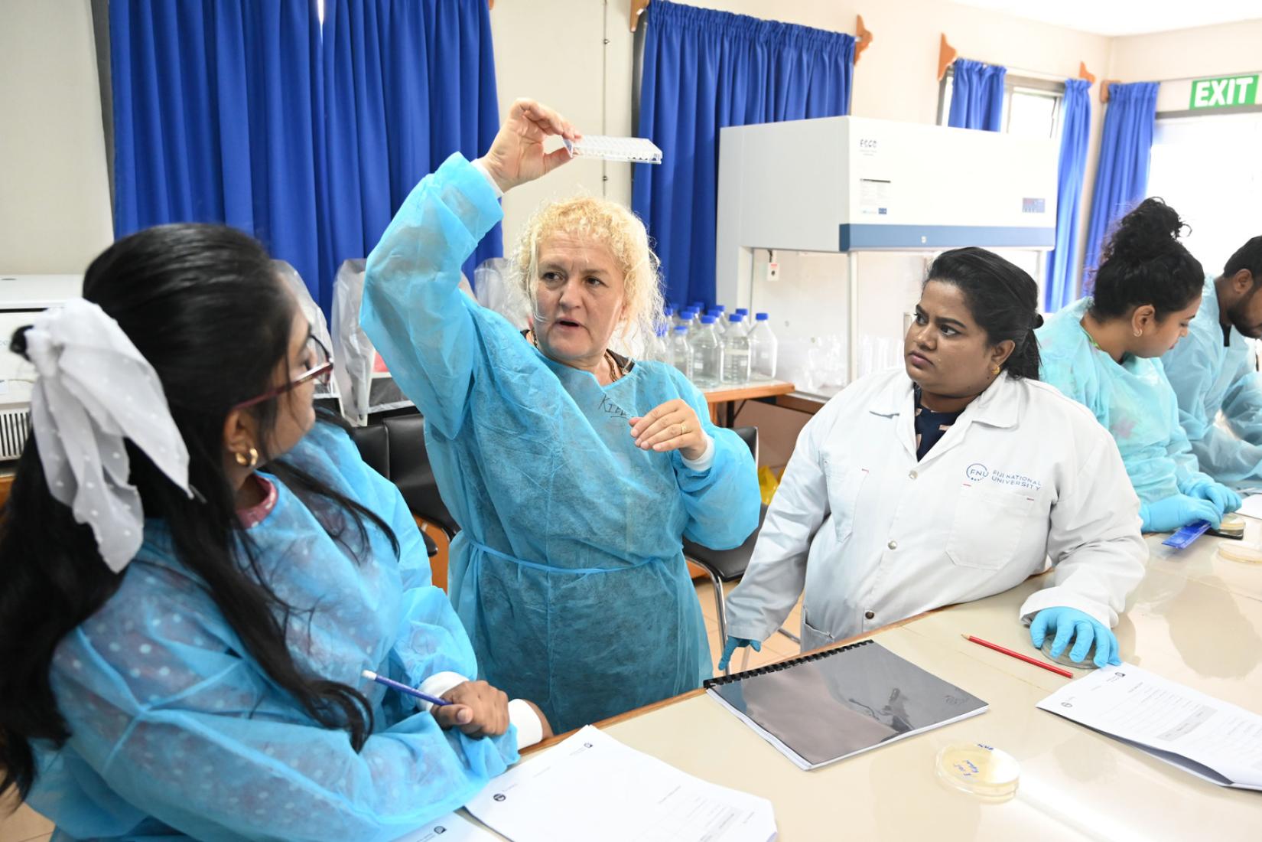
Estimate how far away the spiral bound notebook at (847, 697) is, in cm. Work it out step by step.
Opposite edges: (706, 683), (986, 708)
Real span ≈ 37.3 cm
Span in the image = √((986 - 706)² + (708 - 683)²) = 281 px
Focal length ≈ 880 px
Distance = focal length · real span / span in the image = 880 · 37.3 / 281 = 116.8 cm
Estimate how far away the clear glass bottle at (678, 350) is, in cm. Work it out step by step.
Opposite edges: (683, 324), (683, 374)
Real span ≈ 19.0 cm
Span in the image = 374 - 324 = 50 px
Distance = focal length · real span / span in the image = 880 · 19.0 / 50 = 334.4 cm
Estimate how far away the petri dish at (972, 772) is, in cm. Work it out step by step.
Opposite edges: (936, 758), (1019, 783)
Real span ≈ 10.1 cm
Span in the image = √((1019 - 936)² + (783 - 758)²) = 87 px
Distance = focal length · real span / span in the image = 880 · 10.1 / 87 = 102.2 cm
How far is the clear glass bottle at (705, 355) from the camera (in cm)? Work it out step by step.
Opposite edges: (707, 313), (707, 387)
Real span ≈ 29.3 cm
Span in the image = 387 - 313 = 74 px
Distance = focal length · real span / span in the image = 880 · 29.3 / 74 = 348.4 cm
